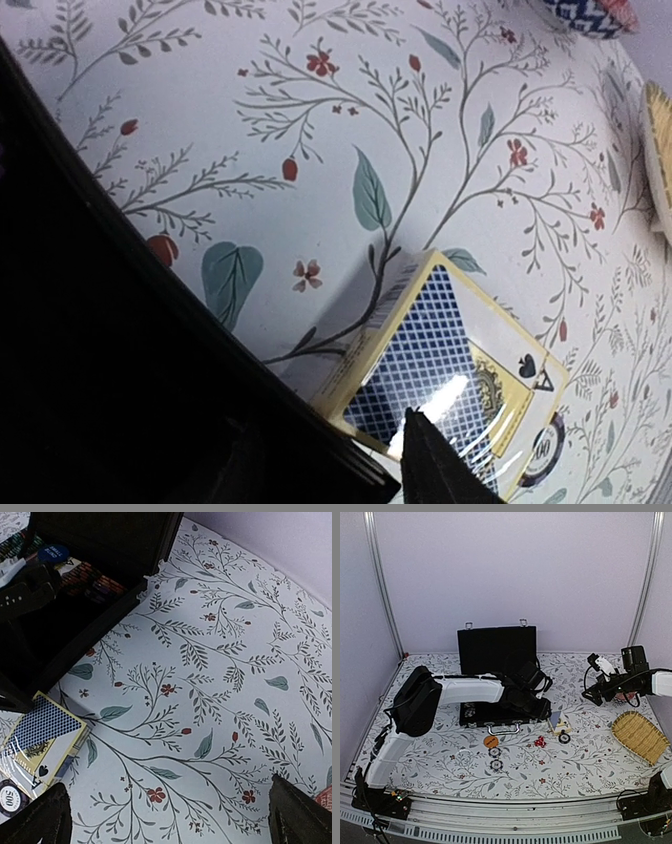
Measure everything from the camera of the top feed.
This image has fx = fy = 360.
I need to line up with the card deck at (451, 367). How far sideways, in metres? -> The left/right gap between the gripper fingers and the card deck at (451, 367) measures 0.038 metres right.
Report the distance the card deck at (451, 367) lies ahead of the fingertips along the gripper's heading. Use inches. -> Counting only the direction the gripper points, the card deck at (451, 367) is ahead of the jaw tips by 0.7 inches.
